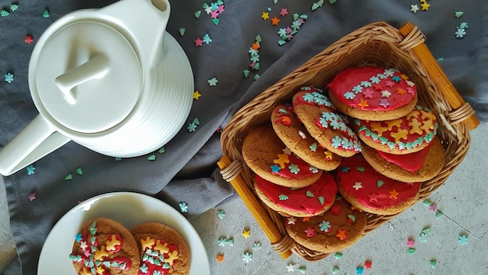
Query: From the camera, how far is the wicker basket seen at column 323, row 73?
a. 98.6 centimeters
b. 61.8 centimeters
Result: b
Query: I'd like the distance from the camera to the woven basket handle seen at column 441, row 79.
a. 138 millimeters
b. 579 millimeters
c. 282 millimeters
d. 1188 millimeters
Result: b
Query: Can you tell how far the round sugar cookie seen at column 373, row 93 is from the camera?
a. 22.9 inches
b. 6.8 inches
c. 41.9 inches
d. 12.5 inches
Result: a
